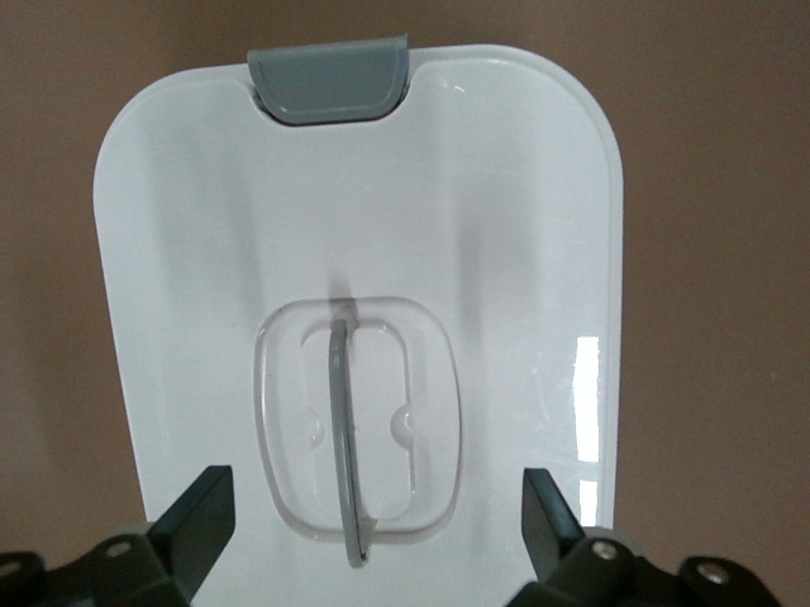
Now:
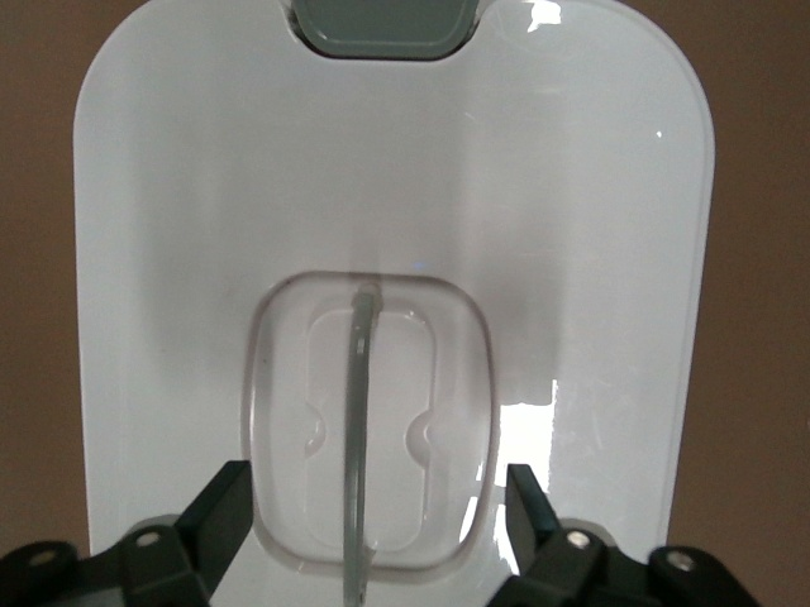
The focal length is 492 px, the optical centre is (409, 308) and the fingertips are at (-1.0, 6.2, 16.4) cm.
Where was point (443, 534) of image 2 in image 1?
[430, 502]
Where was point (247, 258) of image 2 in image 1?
[245, 295]
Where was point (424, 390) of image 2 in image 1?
[401, 388]
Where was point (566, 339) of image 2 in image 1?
[510, 337]
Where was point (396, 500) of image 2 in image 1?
[388, 478]
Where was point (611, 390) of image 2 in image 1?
[553, 375]
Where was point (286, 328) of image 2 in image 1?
[284, 347]
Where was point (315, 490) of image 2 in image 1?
[322, 475]
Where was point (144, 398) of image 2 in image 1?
[178, 412]
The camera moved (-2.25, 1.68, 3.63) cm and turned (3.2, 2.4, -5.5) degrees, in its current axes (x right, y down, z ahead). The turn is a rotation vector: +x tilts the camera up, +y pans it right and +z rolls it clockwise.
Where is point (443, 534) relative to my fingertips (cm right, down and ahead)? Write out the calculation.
In image 1: (430, 502)
Lens distortion: small
With the camera's turn undone = (430, 502) rotated by (-3.2, -2.4, 5.5) degrees = (389, 535)
Parallax in x = 389 - 443 = -54 px
Pixels from centre = 389 - 409 = -20 px
Depth = (focal length × move right - pixels from centre × move ahead) / parallax = (492 × (-2.25) - (-20) × 3.63) / (-54) = (-1107 - (-72.6)) / (-54) = -1034.4 / (-54) = 19.2 cm
Right of the camera = (x - centre x) × depth / focal length = (443 - 409) × 19.2 / 492 = 1.3 cm
Down from the camera = (y - centre y) × depth / focal length = (534 - 308) × 19.2 / 492 = 8.8 cm
From the fingertips = (right, down, depth) - fingertips = (1.3, 8.8, 19.2) - (-1.0, 6.2, 16.4) = (2.3, 2.6, 2.8) cm
Between the fingers? no
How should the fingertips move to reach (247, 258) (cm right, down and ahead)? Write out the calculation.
In image 1: (245, 295)
Lens distortion: small
With the camera's turn undone = (245, 295) rotated by (-3.2, -2.4, 5.5) degrees = (223, 306)
Parallax in y = 306 - 258 = 48 px
Pixels from centre = 306 - 308 = -2 px
Depth = (focal length × move down - pixels from centre × move ahead) / parallax = (492 × 1.68 - (-2) × 3.63) / 48 = (826.56 - (-7.26)) / 48 = 833.82 / 48 = 17.4 cm
Right of the camera = (x - centre x) × depth / focal length = (247 - 409) × 17.4 / 492 = -5.7 cm
Down from the camera = (y - centre y) × depth / focal length = (258 - 308) × 17.4 / 492 = -1.8 cm
From the fingertips = (right, down, depth) - fingertips = (-5.7, -1.8, 17.4) - (-1.0, 6.2, 16.4) = (-4.7, -8.0, 1.0) cm
Between the fingers? no
